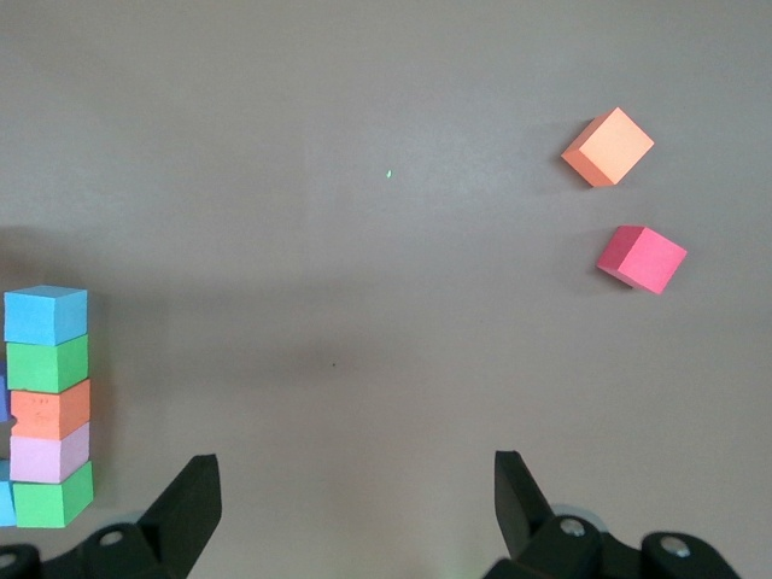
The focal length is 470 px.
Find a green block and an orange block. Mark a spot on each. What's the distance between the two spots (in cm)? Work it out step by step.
Green block: at (39, 368), depth ≈ 54.8 cm
Orange block: at (612, 144), depth ≈ 52.4 cm
Gap across the image ≈ 71.5 cm
Depth gap = 54.8 − 52.4 = 2.4 cm
Total distance = √(gap across the image² + depth gap²) = √(71.5² + 2.4²) = 71.5 cm
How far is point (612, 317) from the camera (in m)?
0.617
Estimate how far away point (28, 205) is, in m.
0.587
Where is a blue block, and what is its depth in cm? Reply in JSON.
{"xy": [44, 314], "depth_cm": 53.9}
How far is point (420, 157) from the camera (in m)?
0.582
